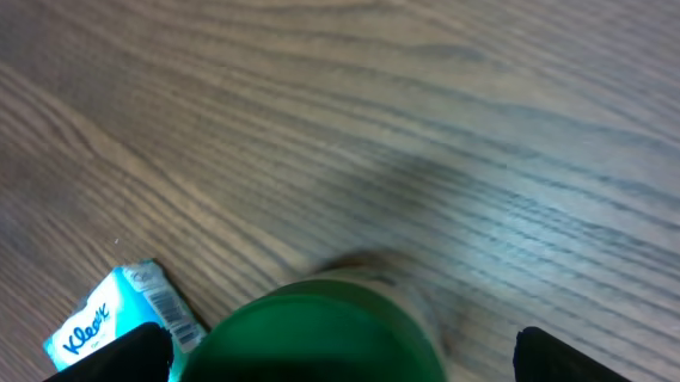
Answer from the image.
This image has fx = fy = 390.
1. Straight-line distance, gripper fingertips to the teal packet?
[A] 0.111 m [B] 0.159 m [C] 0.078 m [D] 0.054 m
A
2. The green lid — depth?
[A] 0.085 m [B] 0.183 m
A
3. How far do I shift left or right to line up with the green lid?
0.006 m to the left
